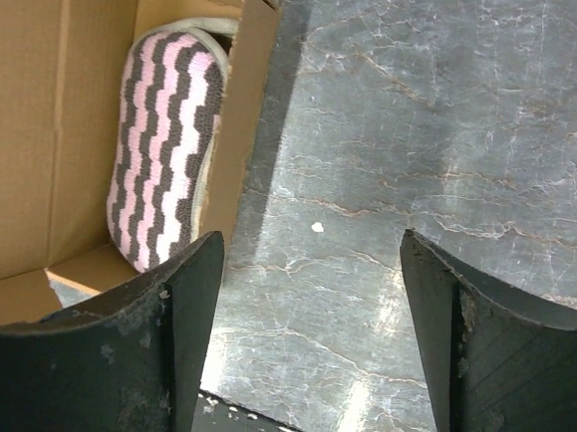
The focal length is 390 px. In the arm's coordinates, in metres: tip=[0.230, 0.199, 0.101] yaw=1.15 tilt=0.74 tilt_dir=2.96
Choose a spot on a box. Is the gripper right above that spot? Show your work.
Box: at (74, 9)
Going straight down, the gripper lands at: (343, 199)
Error right in the picture ≈ -0.133 m
Error up in the picture ≈ 0.105 m
Picture right, in the arm's axes = (cos(yaw), sin(yaw)) = (cos(1.15), sin(1.15)) = (0.408, 0.913)
Picture up, in the arm's axes = (-sin(yaw), cos(yaw)) = (-0.913, 0.408)
Move = error right × picture right + error up × picture up = -0.133 × (0.408, 0.913) + 0.105 × (-0.913, 0.408) = (-0.150, -0.079) m
Target = tip + move = (0.230, 0.199) + (-0.150, -0.079) = (0.080, 0.120) m
Distance to move = √((-0.150)² + (-0.079)²) = 0.170 m
Lined up (within 0.02 m)? 0.170 ≥ 0.02, so no
